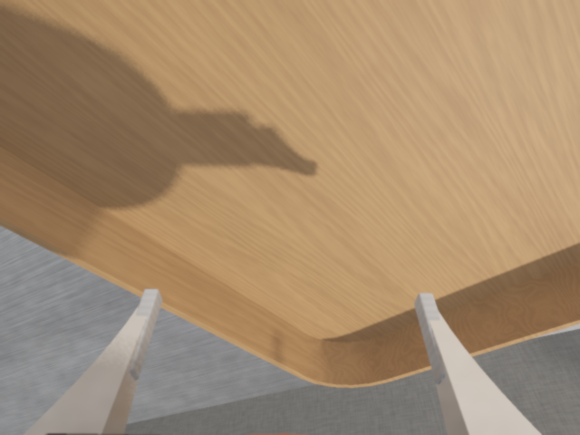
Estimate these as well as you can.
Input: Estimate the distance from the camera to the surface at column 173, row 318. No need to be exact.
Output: About 10 in
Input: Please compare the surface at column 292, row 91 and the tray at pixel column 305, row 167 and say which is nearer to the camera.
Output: The surface at column 292, row 91
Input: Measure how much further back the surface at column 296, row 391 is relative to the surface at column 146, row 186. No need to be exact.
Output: About 19 in
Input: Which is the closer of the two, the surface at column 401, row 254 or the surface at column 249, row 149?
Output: The surface at column 249, row 149
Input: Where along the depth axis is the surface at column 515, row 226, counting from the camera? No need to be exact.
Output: About 7 in
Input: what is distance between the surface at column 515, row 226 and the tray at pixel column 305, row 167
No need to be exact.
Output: About 4 in
